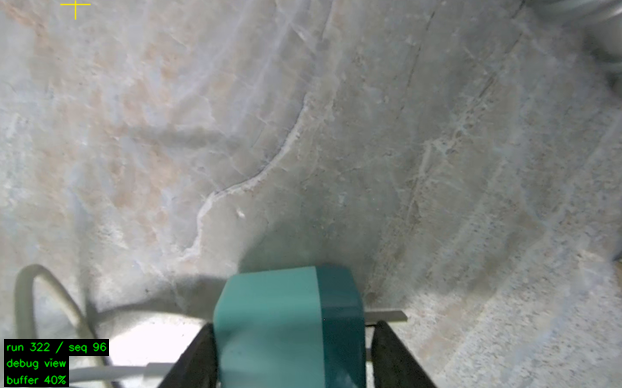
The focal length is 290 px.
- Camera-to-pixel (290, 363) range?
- About 9 cm.
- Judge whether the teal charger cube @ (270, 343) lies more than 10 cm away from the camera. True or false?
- false
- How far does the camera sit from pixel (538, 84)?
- 10 cm or so.
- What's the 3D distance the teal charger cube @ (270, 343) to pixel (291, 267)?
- Straight line: 3 cm.
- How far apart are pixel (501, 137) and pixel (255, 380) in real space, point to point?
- I'd say 11 cm.
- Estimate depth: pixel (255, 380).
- About 9 cm.
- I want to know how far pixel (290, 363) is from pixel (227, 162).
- It's about 6 cm.
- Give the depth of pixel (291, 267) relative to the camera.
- Maybe 11 cm.
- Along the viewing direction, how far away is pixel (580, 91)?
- About 10 cm.
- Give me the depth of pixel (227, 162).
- I'd say 10 cm.
